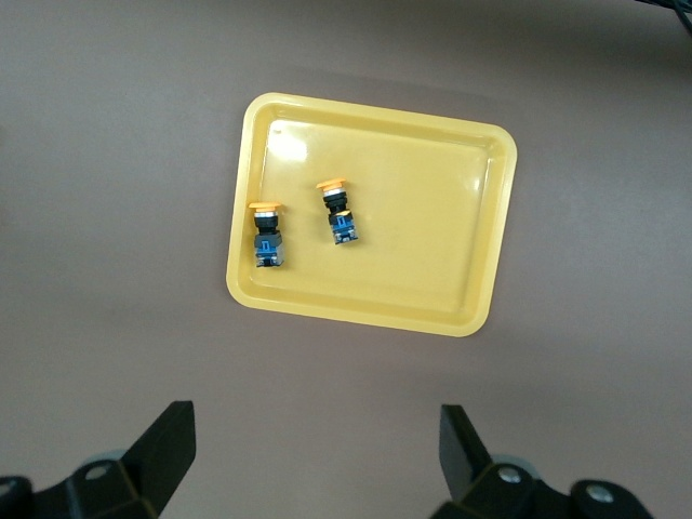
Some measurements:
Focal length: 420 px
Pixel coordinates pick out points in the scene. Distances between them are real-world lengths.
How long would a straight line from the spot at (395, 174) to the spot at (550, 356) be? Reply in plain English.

As the crow flies, the spot at (395, 174) to the spot at (550, 356) is 32.1 centimetres.

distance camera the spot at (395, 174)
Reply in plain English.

Seen from the camera, the spot at (395, 174) lies at a depth of 53.7 centimetres.

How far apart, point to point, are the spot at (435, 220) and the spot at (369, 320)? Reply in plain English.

As the crow flies, the spot at (435, 220) to the spot at (369, 320) is 15.5 centimetres.

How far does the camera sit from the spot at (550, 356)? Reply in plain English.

As far as I can tell, the spot at (550, 356) is 56.1 centimetres from the camera.

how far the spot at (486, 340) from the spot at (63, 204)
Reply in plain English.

The estimated distance from the spot at (63, 204) to the spot at (486, 340) is 58.8 centimetres.

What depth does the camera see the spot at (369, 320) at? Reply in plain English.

The spot at (369, 320) lies at roughly 53.5 centimetres from the camera.

